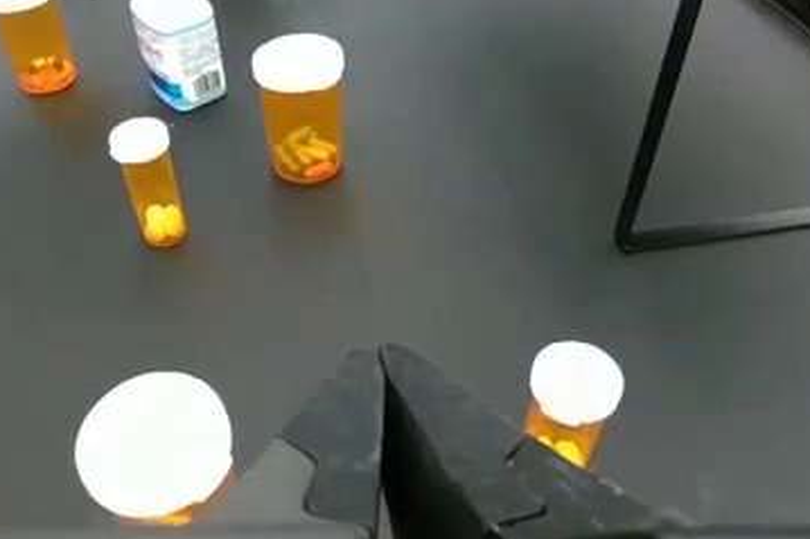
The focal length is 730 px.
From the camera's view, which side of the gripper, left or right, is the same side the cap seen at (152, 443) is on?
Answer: left
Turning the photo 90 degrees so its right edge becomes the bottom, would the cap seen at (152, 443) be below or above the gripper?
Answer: above
